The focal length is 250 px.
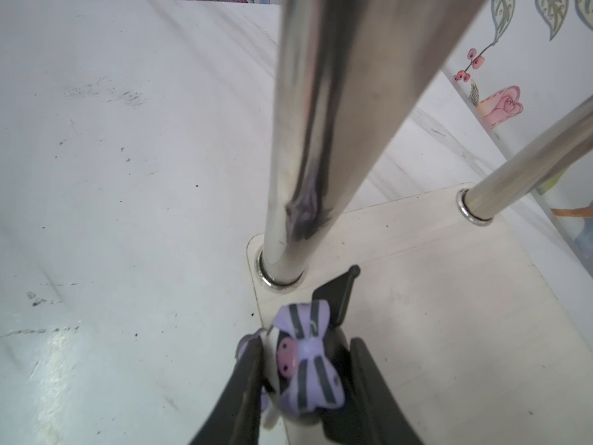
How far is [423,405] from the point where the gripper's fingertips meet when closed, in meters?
0.09

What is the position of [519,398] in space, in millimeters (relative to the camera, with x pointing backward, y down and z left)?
(-141, 92, -126)

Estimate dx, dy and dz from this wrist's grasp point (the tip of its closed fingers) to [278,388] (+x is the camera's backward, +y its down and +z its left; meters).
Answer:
(0.012, 0.005, 0.008)

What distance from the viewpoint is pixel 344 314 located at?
93mm

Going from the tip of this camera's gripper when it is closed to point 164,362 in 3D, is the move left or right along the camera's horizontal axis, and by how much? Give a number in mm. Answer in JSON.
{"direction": "left", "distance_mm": 91}

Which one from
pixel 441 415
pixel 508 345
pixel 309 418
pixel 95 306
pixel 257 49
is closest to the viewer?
pixel 309 418

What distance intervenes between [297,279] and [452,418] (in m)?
0.10

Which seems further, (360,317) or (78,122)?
(78,122)

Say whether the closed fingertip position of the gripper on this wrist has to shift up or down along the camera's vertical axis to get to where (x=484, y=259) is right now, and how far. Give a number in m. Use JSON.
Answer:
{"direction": "up", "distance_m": 0.021}

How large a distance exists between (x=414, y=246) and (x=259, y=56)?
0.977 ft

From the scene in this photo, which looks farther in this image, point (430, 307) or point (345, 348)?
point (430, 307)

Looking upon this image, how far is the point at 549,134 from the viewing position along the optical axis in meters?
0.13

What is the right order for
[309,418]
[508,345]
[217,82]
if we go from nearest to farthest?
[309,418], [508,345], [217,82]

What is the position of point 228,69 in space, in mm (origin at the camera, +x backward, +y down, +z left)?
(-301, -177, 83)

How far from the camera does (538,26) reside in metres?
0.30

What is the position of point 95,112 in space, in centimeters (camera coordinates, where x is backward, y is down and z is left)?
(-24.5, -10.2, 19.7)

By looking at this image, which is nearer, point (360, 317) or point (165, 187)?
point (360, 317)

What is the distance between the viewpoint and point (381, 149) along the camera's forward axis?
0.206 feet

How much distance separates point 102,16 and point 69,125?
6.60 inches

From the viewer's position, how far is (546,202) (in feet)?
1.09

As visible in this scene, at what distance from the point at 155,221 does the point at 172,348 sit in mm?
95

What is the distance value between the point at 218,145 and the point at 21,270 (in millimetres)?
172

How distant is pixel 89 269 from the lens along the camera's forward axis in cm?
19.1

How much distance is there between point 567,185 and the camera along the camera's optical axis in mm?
308

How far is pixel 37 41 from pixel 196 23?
17.2cm

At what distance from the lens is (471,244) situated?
17.8 centimetres

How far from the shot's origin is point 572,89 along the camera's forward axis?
0.28 meters
